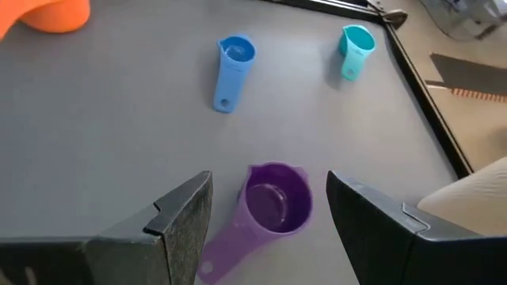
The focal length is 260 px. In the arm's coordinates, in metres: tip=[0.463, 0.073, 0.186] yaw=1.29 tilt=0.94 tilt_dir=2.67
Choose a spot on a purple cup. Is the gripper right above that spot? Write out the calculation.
Purple cup: at (276, 199)
Spot straight below the gripper: (217, 249)
Error right in the picture: about 0.063 m
Error up in the picture: about 0.056 m
Picture right, in the arm's axes = (cos(yaw), sin(yaw)) = (cos(1.29), sin(1.29)) = (0.277, 0.961)
Picture up, in the arm's axes = (-sin(yaw), cos(yaw)) = (-0.961, 0.277)
Move = error right * picture right + error up * picture up = 0.063 * (0.277, 0.961) + 0.056 * (-0.961, 0.277) = (-0.036, 0.076) m
New position = tip + move = (0.463, 0.073) + (-0.036, 0.076) = (0.427, 0.149) m
Distance to move = sqrt((-0.036)^2 + 0.076^2) = 0.084 m
Lined up (within 0.02 m)? 0.084 >= 0.02, so no
